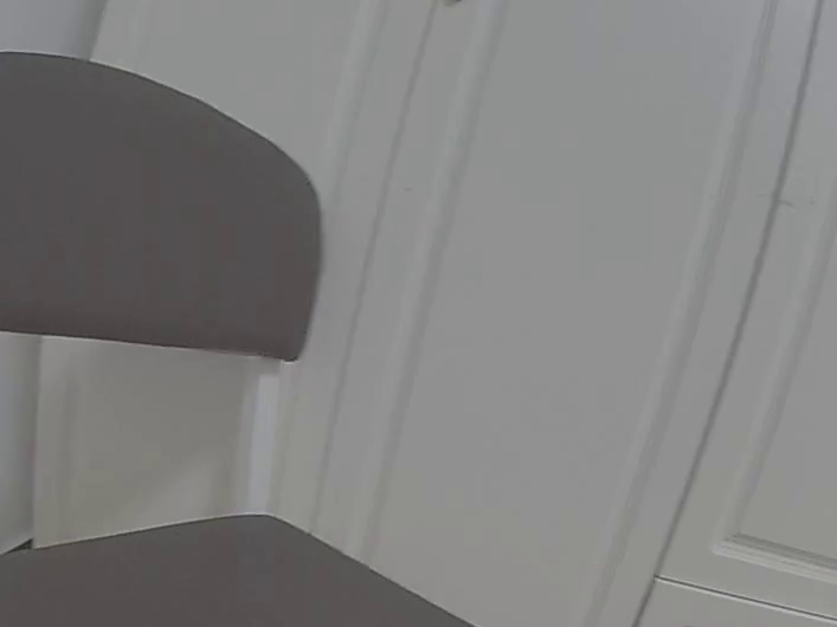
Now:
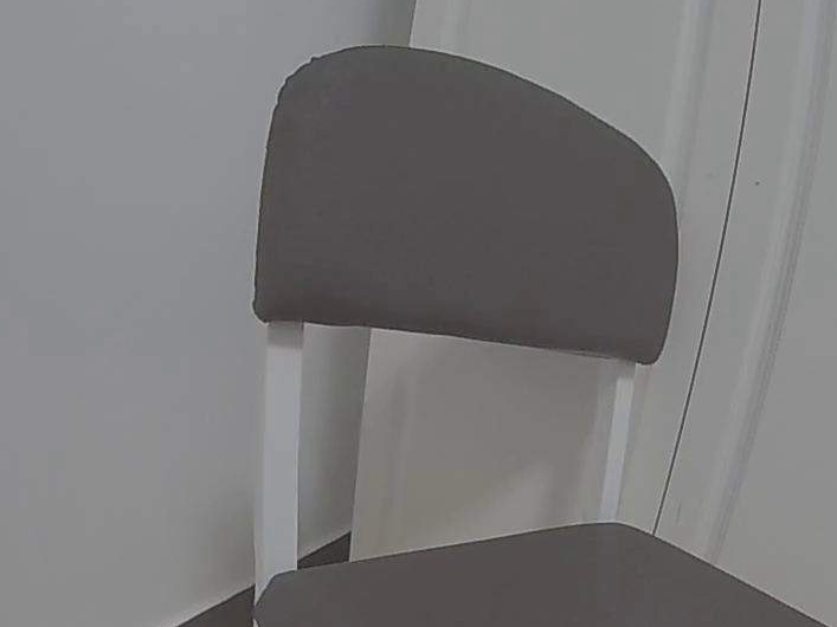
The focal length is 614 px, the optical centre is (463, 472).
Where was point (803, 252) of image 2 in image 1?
[447, 257]
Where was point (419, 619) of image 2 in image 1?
[24, 612]
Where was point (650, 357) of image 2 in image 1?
[293, 355]
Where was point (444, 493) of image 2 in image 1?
[116, 488]
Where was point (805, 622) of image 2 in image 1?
[421, 605]
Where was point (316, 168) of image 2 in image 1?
out of view
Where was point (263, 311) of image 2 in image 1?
out of view
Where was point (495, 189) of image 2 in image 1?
[114, 194]
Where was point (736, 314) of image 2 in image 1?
[383, 314]
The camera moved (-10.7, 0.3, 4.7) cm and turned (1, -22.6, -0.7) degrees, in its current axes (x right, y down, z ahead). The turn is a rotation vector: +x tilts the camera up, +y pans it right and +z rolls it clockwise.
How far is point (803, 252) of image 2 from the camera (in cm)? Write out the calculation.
Same point in image 1: (447, 257)
Lens distortion: too large to triangulate
Depth by eye ~ 53.7 cm
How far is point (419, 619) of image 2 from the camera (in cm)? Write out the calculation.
Same point in image 1: (24, 612)
Lens distortion: too large to triangulate
Depth by eye ~ 37.8 cm
